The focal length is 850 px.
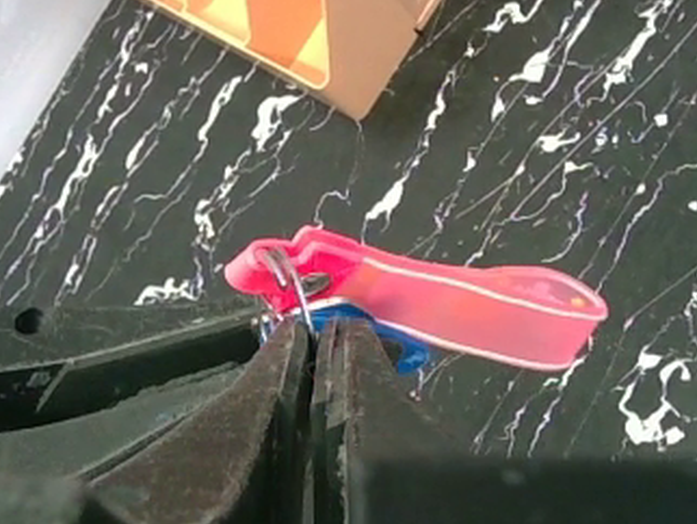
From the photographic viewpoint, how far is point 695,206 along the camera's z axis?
0.383m

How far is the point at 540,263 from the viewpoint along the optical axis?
41.9cm

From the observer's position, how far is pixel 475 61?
0.483 metres

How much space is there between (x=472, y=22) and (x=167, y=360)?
0.361 m

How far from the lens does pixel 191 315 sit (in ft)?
0.628

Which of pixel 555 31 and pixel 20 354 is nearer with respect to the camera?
pixel 20 354

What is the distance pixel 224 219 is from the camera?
560 millimetres

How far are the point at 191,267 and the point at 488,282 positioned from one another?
0.398 meters

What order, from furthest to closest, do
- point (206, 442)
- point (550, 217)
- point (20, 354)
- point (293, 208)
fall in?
point (293, 208)
point (550, 217)
point (20, 354)
point (206, 442)

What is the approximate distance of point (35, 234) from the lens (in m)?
0.680

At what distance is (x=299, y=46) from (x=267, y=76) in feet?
0.118

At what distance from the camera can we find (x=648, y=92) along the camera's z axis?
414 mm

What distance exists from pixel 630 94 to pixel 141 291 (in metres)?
0.343

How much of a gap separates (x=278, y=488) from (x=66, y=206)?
24.07 inches

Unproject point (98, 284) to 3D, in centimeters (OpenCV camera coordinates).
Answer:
(-17.9, 1.6, 61.4)

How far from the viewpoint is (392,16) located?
49.4 centimetres

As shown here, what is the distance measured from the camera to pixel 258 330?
18.4cm

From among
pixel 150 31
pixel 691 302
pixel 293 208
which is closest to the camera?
pixel 691 302

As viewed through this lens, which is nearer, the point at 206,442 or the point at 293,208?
the point at 206,442

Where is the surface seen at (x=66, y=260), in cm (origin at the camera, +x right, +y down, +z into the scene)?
(-21.3, -0.1, 64.5)

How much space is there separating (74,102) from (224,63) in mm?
170

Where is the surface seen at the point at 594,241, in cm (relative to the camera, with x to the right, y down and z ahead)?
(11.8, -1.0, 40.6)

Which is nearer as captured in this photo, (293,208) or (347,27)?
(347,27)
